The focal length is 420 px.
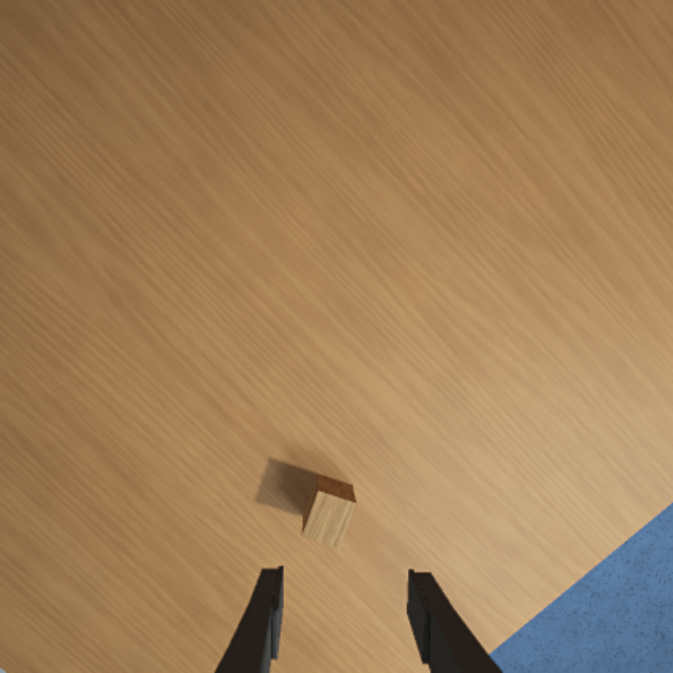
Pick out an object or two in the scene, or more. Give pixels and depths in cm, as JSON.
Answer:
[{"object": "block", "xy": [328, 511], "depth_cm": 28.2}]

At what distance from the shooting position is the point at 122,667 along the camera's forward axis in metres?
0.31

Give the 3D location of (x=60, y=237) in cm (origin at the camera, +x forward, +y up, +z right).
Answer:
(28.5, 7.0, -19.7)

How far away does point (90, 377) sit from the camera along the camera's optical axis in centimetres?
29.4

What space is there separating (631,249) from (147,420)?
0.37m

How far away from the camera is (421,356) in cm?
30.8

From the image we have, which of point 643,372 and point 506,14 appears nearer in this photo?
point 506,14

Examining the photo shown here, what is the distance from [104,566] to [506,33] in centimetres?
47.9

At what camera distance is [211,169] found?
11.38 inches

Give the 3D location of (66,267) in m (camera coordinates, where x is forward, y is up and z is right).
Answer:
(0.287, 0.049, -0.194)

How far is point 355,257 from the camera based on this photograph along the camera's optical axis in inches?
11.80

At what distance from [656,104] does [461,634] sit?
35.9cm

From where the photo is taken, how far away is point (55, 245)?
28.5 cm

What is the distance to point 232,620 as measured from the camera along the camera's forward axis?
314mm

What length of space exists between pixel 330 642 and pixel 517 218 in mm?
350

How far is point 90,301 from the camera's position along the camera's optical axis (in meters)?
0.29
